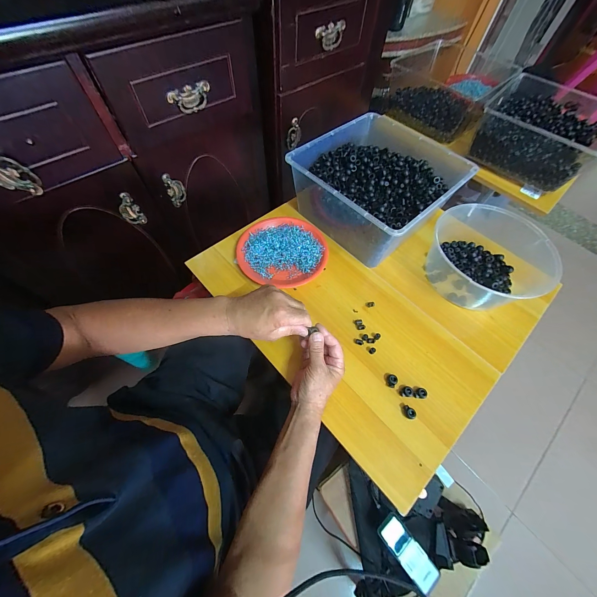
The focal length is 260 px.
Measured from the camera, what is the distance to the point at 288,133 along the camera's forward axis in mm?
712

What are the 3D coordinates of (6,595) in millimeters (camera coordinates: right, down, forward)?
(-157, 160, 140)

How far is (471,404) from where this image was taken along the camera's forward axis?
450 mm

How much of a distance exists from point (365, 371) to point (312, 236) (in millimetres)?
315

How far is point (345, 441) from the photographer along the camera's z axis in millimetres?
413

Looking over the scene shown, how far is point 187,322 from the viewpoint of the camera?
14.78 inches

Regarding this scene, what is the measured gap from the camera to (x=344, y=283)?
1.852ft

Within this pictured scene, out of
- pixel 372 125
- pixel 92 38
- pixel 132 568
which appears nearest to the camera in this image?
pixel 132 568

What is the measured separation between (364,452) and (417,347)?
0.21 metres

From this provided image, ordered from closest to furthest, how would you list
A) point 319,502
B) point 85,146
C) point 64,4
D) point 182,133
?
point 64,4 → point 85,146 → point 182,133 → point 319,502

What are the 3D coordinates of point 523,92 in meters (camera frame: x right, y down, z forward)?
(0.757, -0.694, 0.873)

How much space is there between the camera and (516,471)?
887 millimetres

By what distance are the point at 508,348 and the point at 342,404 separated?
35.0cm

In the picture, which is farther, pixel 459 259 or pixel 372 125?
pixel 372 125

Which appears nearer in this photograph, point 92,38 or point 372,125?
point 92,38

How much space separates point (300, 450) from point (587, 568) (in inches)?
56.42

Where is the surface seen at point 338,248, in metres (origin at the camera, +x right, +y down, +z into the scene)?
(0.093, -0.118, 0.609)

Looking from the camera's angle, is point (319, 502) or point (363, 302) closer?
point (363, 302)

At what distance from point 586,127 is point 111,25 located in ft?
4.01

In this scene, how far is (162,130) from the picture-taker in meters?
0.53

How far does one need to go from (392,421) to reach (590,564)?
51.55 inches

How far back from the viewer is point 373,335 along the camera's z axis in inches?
19.82

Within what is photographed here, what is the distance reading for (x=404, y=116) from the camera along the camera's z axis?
0.92 m
